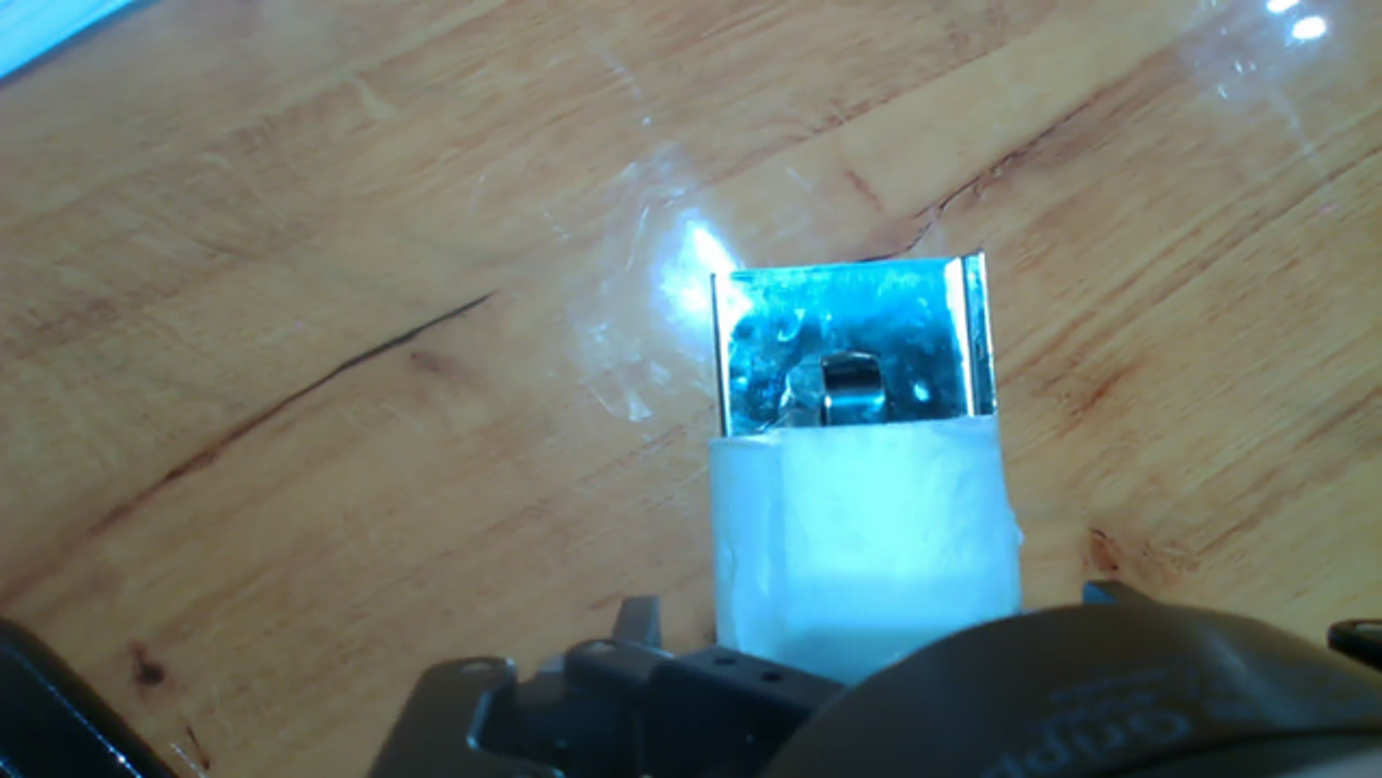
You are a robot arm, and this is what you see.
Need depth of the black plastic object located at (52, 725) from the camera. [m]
0.360
